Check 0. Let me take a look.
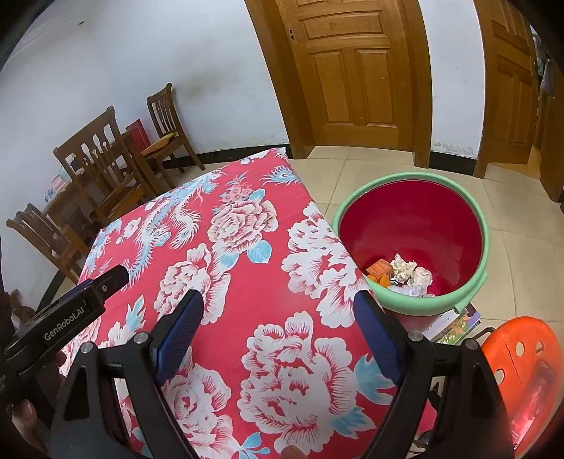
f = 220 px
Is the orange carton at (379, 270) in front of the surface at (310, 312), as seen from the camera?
no
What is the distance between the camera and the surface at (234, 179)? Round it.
43 cm
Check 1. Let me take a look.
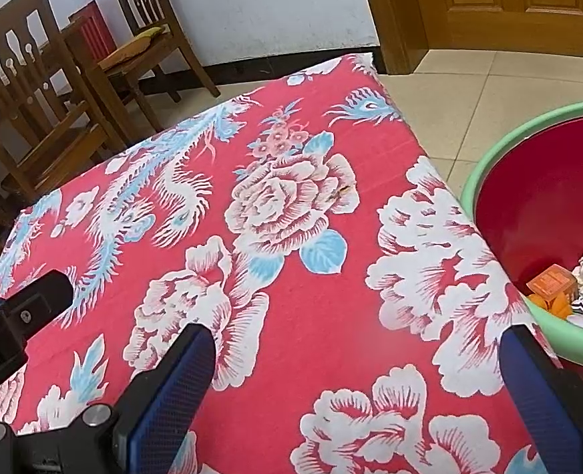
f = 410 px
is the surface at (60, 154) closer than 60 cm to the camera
no
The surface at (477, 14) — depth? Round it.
128 cm
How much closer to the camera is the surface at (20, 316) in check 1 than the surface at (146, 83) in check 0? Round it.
127 cm
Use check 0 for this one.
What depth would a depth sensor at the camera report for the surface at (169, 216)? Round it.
40 cm
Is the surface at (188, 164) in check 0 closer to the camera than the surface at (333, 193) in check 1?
no
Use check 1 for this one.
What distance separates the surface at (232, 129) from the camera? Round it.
44 cm
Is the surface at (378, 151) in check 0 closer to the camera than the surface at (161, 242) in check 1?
no
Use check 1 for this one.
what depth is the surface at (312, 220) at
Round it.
30 cm
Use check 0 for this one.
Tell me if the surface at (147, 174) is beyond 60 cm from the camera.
yes
